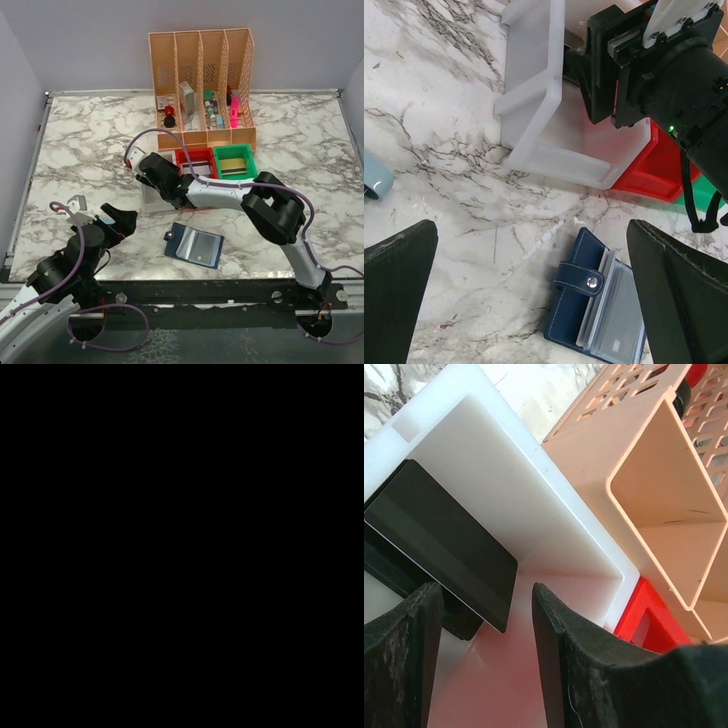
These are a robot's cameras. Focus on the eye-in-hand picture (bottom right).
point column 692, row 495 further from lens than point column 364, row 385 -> yes
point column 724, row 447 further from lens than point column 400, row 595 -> yes
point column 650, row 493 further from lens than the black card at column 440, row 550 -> yes
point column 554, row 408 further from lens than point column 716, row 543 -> yes
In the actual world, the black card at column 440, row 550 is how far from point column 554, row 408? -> 5.6 inches
